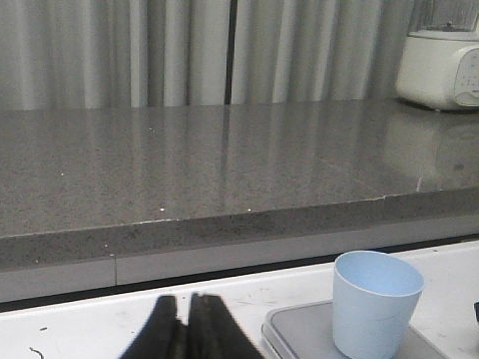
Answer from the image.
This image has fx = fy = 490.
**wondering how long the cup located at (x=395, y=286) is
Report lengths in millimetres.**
103 mm

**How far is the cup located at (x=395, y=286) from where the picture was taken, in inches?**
17.9 in

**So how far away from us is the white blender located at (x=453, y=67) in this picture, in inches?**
44.3 in

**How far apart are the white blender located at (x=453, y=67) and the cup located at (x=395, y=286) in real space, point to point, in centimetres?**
88.4 cm

